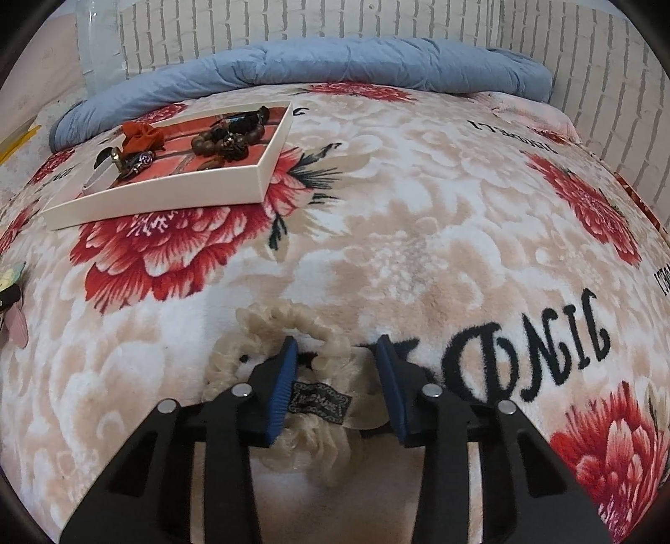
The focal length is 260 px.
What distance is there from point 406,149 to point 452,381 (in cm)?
25.5

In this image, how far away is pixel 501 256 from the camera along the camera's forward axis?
0.160m

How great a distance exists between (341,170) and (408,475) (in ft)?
0.790

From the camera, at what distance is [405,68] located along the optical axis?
0.547 m

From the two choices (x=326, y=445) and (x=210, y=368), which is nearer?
(x=326, y=445)

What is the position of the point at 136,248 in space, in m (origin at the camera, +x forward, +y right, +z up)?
(0.164, -0.163, 0.021)

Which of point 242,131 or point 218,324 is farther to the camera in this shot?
point 242,131

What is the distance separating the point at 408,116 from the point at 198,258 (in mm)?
385

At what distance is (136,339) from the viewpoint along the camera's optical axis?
11.7 cm

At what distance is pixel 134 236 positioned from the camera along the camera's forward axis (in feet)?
0.570

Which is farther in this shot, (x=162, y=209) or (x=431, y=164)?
(x=431, y=164)

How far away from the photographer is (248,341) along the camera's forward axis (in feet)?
0.371

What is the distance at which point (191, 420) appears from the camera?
6.1 centimetres

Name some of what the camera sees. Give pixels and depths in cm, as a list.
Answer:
- cream scrunchie [333, 364]: 10.9 cm

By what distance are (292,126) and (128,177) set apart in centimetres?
24.1

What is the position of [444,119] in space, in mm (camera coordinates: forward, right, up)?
(377, 196, 280)

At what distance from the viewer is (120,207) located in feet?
0.583

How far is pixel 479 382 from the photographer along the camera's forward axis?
0.105 metres
